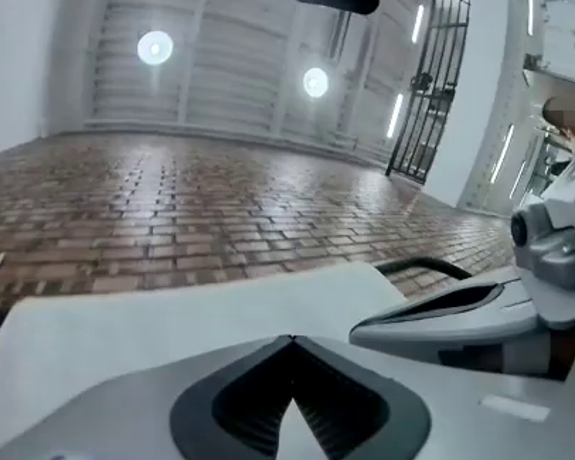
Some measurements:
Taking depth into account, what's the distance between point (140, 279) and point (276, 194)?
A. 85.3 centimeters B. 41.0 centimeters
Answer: A
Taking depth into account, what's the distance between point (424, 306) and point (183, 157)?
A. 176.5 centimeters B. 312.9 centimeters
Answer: A
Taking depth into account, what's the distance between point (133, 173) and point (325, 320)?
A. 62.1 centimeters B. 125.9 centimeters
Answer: B
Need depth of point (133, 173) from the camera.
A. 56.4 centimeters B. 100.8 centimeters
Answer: B
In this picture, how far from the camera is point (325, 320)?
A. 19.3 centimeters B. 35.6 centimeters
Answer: A
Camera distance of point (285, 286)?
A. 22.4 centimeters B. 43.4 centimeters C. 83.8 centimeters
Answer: A
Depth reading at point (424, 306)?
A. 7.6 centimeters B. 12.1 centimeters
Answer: B
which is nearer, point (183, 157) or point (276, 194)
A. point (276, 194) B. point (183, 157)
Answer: A
